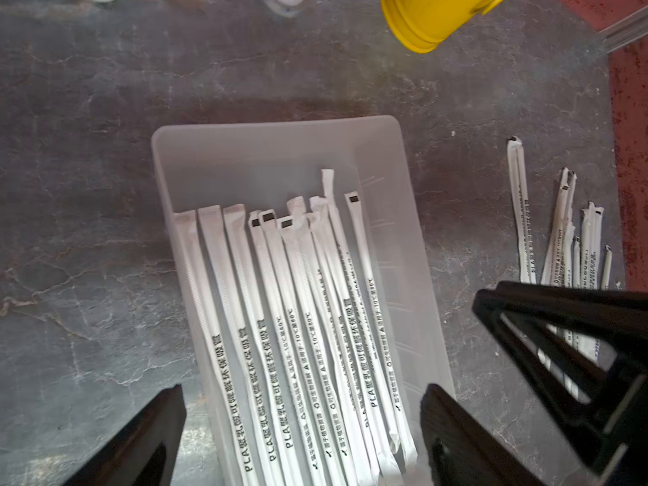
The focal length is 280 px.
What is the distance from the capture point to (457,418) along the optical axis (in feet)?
0.263

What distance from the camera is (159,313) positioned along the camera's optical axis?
18.0 centimetres

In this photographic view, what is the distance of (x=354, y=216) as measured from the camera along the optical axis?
0.261 m

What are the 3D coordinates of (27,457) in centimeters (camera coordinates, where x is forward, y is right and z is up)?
(14.3, -16.3, -11.1)

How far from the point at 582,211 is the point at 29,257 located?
0.685 metres

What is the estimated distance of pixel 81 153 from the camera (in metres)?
0.164

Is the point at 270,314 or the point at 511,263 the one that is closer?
the point at 270,314

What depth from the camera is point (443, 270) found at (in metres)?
0.321

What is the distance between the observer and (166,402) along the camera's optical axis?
8.1 cm

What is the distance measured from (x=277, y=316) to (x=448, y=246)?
213mm

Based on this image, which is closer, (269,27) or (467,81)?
(269,27)

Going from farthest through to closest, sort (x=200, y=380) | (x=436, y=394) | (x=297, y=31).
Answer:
(x=297, y=31)
(x=200, y=380)
(x=436, y=394)

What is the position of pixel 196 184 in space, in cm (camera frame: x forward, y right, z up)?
(19.6, -9.2, 4.0)

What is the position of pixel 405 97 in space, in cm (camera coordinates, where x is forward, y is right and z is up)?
(31.3, 8.6, 14.7)

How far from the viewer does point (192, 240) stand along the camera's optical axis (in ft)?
0.611

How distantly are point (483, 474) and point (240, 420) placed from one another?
174mm

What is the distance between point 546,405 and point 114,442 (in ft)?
0.622

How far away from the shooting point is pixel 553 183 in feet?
1.507

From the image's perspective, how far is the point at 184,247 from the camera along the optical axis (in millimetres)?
183

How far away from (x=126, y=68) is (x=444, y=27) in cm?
29.8

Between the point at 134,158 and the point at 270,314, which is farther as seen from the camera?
the point at 270,314

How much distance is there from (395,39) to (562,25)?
41.3 cm

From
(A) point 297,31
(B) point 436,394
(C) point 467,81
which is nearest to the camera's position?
(B) point 436,394
